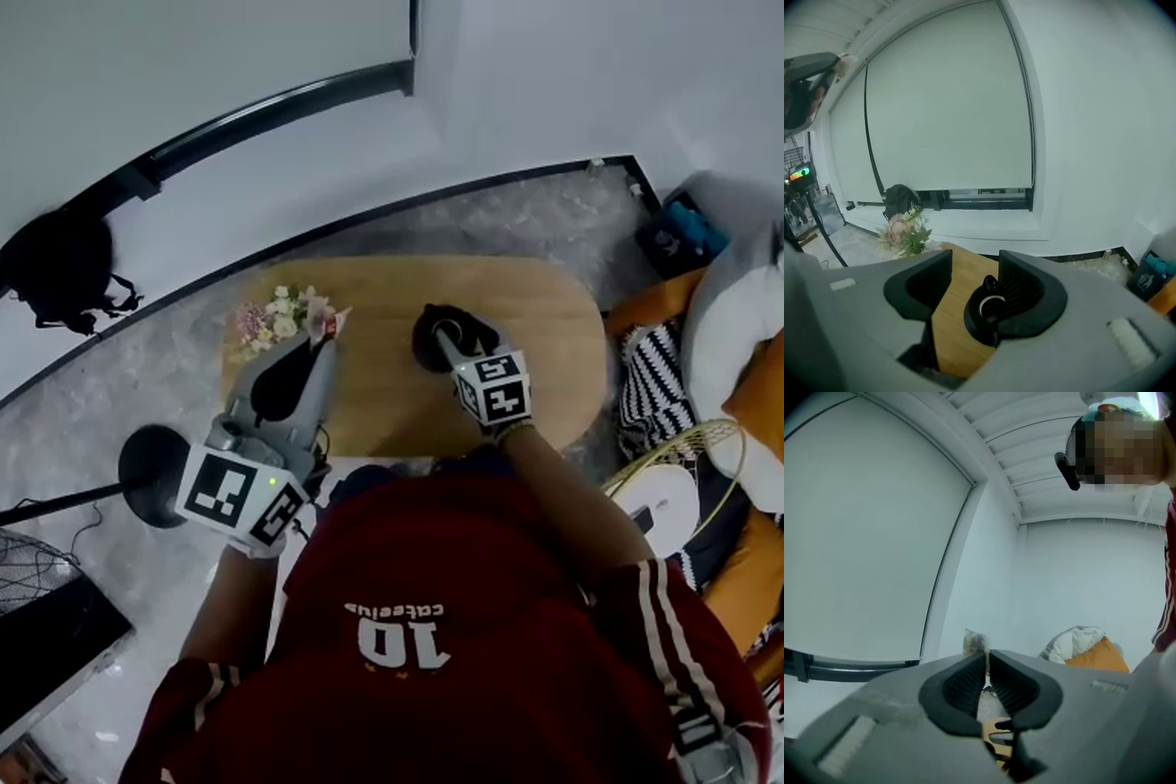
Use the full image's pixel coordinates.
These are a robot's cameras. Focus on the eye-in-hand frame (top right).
Do you think the spot at 1019,160 or the spot at 907,238 is closer to the camera? Reply in plain English.
=> The closer one is the spot at 907,238.
How far back from the lens is the spot at 913,159? Reply in plain English.
=> The spot at 913,159 sits about 0.950 m away.
From where this photo was taken, how far away is the spot at 953,207? Reply in plain English.
=> Its depth is about 1.153 m.
